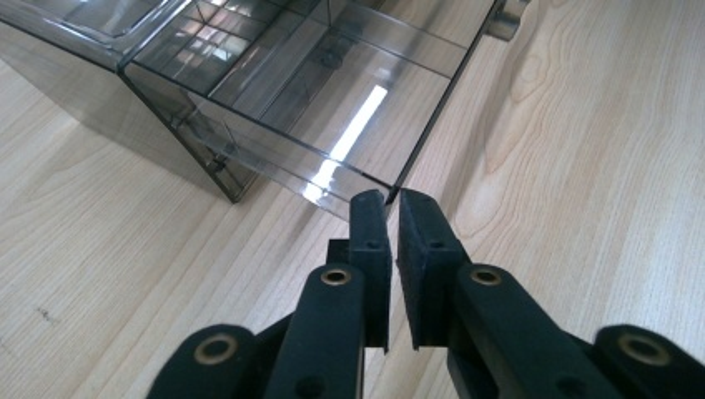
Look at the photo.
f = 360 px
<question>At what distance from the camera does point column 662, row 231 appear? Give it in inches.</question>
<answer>7.4 in</answer>
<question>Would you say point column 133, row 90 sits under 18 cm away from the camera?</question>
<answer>yes</answer>
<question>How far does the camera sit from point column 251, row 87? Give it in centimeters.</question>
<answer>18.2 cm</answer>
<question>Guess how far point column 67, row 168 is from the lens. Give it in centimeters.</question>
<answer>22.3 cm</answer>
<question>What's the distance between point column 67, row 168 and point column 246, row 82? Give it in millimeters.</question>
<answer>139 mm</answer>
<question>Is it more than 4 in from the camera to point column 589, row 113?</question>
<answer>yes</answer>
